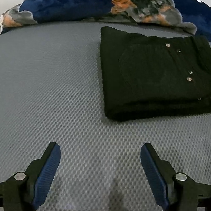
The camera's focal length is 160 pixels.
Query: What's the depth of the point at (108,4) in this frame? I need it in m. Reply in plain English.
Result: The depth of the point at (108,4) is 0.399 metres.
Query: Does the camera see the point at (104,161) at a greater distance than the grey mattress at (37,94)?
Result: no
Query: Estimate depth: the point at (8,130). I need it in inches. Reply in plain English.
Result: From where the picture was taken, the point at (8,130) is about 8.8 inches away.
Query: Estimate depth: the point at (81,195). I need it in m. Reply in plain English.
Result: From the viewpoint of this photo, the point at (81,195) is 0.176 metres away.
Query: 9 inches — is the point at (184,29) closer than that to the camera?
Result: no
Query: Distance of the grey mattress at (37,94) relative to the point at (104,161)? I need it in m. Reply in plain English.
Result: The straight-line distance between the point at (104,161) and the grey mattress at (37,94) is 0.168 metres.
